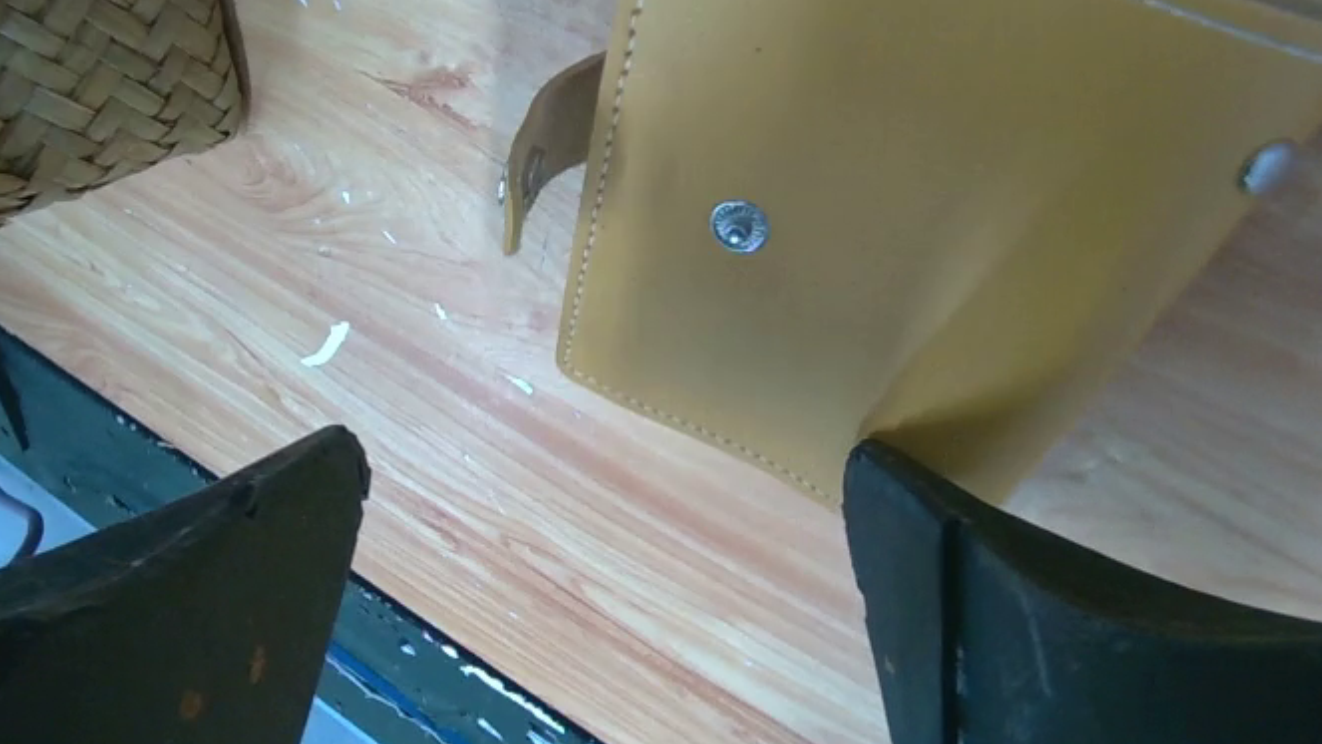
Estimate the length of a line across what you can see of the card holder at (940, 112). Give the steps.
True span ~ 7.9 cm
Opposite edges: (614, 30), (1171, 297)
Apparent span = sqrt((1171 - 614)**2 + (297 - 30)**2) = 618 px
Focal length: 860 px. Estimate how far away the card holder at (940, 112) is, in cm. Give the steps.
Distance = focal length * true span / apparent span = 860 * 7.9 / 618 = 11.0 cm
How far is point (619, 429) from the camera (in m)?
0.20
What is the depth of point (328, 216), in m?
0.21
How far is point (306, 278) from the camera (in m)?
0.23
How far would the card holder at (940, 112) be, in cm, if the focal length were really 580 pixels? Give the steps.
Distance = focal length * true span / apparent span = 580 * 7.9 / 618 = 7.4 cm
